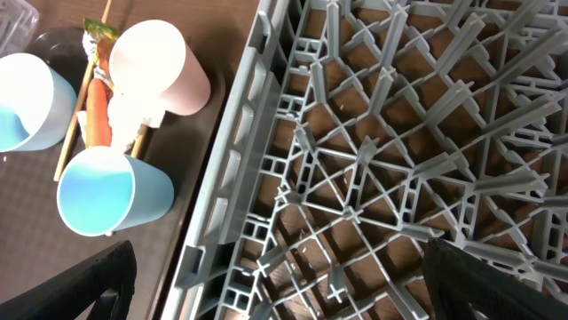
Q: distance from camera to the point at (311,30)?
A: It's roughly 324 mm from the lens.
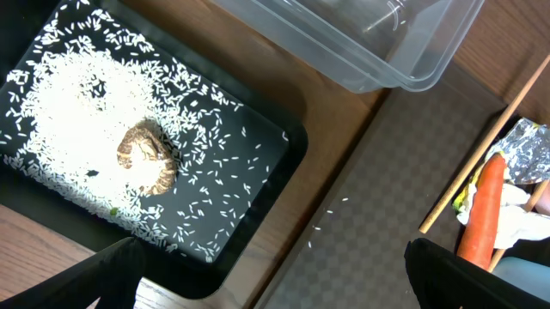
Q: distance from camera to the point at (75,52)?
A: It's roughly 253 mm from the lens.
